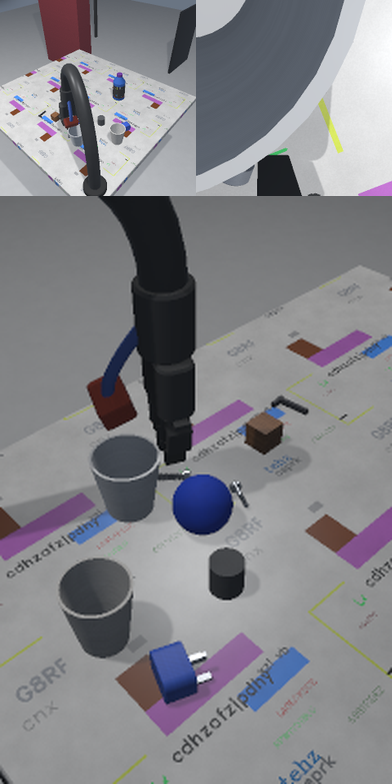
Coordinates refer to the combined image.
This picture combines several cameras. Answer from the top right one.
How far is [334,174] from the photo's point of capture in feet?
0.490

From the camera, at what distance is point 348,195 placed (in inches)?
6.07

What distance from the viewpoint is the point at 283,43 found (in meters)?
0.067

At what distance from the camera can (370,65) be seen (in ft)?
0.438

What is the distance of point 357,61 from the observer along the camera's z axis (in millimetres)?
132

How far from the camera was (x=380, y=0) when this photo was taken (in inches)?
4.92
